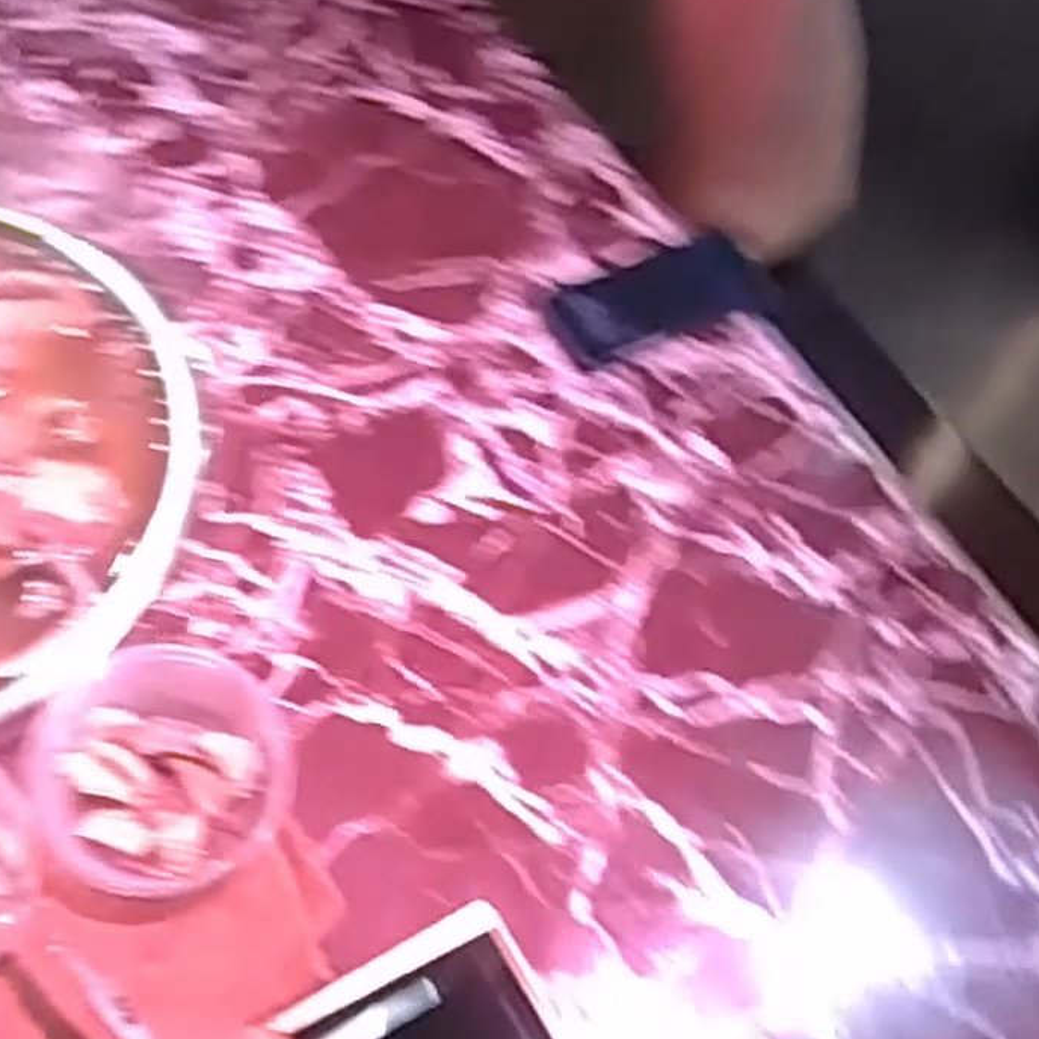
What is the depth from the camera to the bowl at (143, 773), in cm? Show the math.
Edge pixels: (22, 772), (295, 772)
True span across the view ≈ 15.3 cm
Apparent span = 295 - 22 = 273 px
Focal length ≈ 1160 px
Depth = focal length * true span / apparent span = 1160 * 15.3 / 273 = 65.0 cm
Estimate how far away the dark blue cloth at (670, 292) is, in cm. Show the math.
Edge pixels: (551, 334), (757, 266)
True span across the view ≈ 15.3 cm
Apparent span = sqrt((757 - 551)^2 + (334 - 266)^2) = 217 px
Depth = focal length * true span / apparent span = 1160 * 15.3 / 217 = 81.8 cm
